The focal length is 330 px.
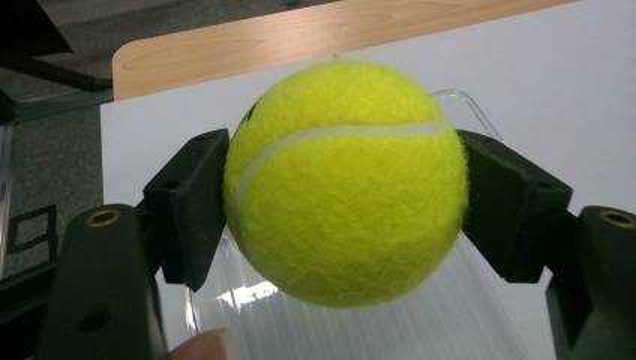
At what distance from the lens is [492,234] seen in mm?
84

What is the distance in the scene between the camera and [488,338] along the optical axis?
186 millimetres

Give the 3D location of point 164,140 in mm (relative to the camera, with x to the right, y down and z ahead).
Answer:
(-118, -31, 249)

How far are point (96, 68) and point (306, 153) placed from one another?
147.4cm

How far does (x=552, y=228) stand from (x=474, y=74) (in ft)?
0.830

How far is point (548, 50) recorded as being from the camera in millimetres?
305

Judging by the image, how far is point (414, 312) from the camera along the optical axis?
0.626 feet

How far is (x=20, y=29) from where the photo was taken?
941 millimetres

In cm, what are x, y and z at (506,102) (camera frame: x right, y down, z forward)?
(15.9, -6.6, 27.3)

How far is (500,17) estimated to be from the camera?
0.363 metres

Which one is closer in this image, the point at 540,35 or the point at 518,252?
the point at 518,252

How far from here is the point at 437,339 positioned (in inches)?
7.26

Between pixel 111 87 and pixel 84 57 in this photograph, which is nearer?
pixel 111 87

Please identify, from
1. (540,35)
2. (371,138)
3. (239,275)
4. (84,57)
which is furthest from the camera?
(84,57)

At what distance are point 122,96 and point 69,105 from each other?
1.057m

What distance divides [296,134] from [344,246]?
0.084 ft

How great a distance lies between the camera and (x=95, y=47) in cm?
126.2

